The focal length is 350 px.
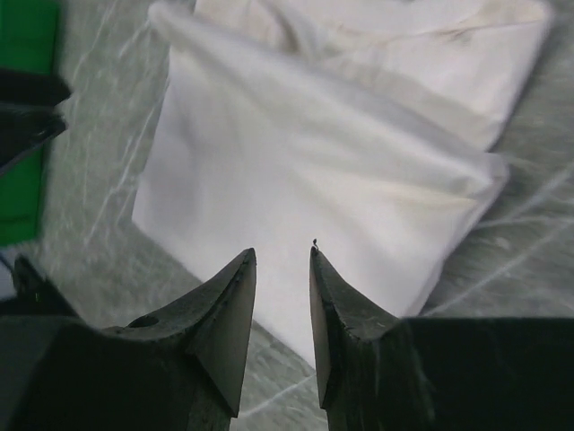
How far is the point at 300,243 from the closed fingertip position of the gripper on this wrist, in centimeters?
11.3

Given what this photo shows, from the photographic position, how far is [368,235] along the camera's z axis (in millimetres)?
231

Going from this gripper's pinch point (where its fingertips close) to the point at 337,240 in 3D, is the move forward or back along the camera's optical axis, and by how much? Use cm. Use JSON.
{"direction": "forward", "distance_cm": 9.5}

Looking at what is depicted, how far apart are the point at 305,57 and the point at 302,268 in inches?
5.97

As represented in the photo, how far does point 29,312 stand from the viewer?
20.18 inches

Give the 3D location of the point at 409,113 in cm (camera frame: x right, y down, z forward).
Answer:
(6.7, -5.9, 20.5)

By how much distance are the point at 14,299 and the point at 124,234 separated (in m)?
0.270

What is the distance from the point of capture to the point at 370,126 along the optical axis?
8.41 inches

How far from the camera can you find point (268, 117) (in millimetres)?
264

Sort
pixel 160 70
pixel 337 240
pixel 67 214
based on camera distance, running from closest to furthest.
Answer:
pixel 337 240, pixel 160 70, pixel 67 214

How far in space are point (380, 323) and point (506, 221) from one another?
0.162m

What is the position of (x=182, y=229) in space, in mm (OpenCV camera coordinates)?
(-108, 15, 340)

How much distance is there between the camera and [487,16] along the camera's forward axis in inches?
7.30

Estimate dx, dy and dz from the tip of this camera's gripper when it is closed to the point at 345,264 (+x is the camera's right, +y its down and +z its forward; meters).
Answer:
(0.041, 0.016, 0.094)

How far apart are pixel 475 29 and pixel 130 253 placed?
39.1 cm

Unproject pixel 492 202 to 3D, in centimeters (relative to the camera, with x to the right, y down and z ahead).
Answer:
(11.4, -0.6, 20.0)

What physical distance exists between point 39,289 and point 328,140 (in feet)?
1.795

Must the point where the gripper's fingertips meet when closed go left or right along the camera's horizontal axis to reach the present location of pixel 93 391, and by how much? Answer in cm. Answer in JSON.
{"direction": "left", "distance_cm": 1.7}

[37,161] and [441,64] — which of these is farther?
[37,161]

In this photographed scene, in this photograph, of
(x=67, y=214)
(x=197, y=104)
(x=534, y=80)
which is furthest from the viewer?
(x=67, y=214)

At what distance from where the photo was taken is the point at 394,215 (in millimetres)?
219

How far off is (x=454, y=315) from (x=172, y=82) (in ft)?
0.971

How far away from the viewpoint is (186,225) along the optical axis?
1.100 ft

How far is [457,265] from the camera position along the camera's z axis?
0.216 m

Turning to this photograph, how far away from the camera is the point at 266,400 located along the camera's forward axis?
322 mm

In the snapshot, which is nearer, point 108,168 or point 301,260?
point 301,260

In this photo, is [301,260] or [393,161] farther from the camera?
[301,260]
